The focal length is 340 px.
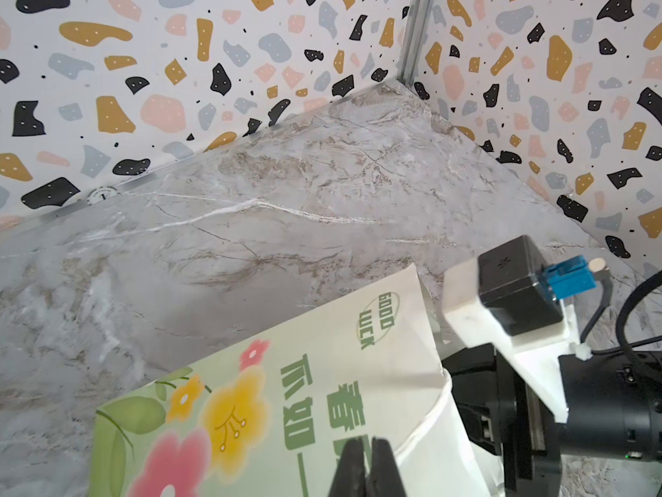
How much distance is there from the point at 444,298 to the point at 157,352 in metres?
0.354

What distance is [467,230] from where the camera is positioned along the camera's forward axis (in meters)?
0.520

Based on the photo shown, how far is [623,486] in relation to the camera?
33.5cm

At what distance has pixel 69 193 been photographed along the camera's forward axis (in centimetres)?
52.7

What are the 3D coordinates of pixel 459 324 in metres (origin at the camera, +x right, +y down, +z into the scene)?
(0.061, 0.034, 0.153)

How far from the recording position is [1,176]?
469 millimetres

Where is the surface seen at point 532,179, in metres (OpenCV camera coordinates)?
(0.403, -0.127, 0.647)

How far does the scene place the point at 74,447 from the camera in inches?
13.74

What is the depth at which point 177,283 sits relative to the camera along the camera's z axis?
0.449 m

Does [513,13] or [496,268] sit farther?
[513,13]

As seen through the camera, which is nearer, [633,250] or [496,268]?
[496,268]

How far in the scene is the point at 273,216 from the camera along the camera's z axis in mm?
514

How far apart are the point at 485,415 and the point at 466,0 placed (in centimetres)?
68.2

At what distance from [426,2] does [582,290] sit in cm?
70.4

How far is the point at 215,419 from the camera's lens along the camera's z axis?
0.680 ft

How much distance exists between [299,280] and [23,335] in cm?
29.6
